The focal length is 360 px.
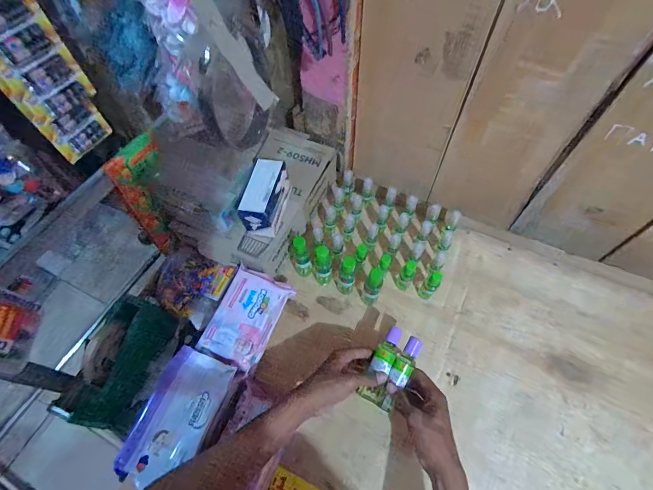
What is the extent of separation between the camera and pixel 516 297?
679 millimetres

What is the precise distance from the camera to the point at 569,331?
0.633m

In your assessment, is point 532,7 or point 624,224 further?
point 624,224

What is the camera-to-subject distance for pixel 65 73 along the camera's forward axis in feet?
1.176

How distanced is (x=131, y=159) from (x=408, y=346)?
0.510 metres

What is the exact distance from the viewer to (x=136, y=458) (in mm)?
477

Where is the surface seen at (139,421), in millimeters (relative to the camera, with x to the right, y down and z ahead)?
(-256, 242, 493)

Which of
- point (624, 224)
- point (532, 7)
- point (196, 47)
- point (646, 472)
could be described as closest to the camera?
point (196, 47)

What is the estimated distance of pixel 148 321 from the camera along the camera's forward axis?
0.588 meters

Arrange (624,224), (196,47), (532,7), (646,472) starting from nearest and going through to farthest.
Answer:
(196,47) < (532,7) < (646,472) < (624,224)

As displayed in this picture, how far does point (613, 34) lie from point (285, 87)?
569mm

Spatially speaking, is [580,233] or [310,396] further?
[580,233]

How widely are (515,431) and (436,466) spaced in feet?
0.673

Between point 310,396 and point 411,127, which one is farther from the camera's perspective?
point 411,127

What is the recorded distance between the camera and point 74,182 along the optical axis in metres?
0.479

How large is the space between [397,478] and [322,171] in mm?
536

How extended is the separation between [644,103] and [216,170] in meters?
0.669

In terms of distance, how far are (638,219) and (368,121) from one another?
51.8 centimetres

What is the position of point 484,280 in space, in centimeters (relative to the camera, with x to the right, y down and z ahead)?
(30.6, 6.9, 69.3)

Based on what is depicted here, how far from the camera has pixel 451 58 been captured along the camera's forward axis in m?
0.559

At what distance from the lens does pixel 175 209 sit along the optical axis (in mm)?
645

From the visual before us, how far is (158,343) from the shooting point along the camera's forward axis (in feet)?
2.015

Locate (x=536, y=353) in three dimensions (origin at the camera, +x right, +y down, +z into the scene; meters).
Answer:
(0.361, 0.186, 0.619)
